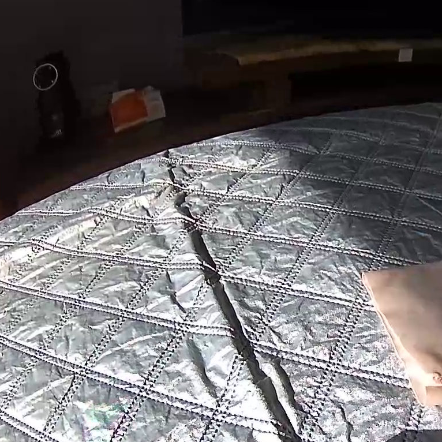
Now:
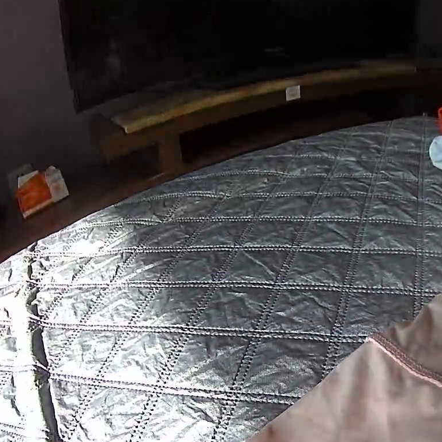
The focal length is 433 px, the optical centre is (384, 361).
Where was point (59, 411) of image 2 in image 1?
[241, 313]
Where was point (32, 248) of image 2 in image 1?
[164, 156]
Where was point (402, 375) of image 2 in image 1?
moved
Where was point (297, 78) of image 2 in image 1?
[408, 41]
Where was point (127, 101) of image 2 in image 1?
[238, 34]
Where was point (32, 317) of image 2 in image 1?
[184, 219]
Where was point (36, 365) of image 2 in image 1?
[201, 265]
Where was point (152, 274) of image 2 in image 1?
[325, 200]
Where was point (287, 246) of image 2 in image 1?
out of view
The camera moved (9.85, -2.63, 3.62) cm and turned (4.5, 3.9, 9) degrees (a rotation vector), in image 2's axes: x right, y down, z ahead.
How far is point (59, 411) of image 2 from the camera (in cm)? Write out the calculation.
In image 1: (241, 313)
Lens distortion: too large to triangulate
Estimated depth ~ 21.6 cm
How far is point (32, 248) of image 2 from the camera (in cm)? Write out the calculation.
In image 1: (164, 156)
Lens distortion: too large to triangulate
Estimated depth ~ 35.1 cm
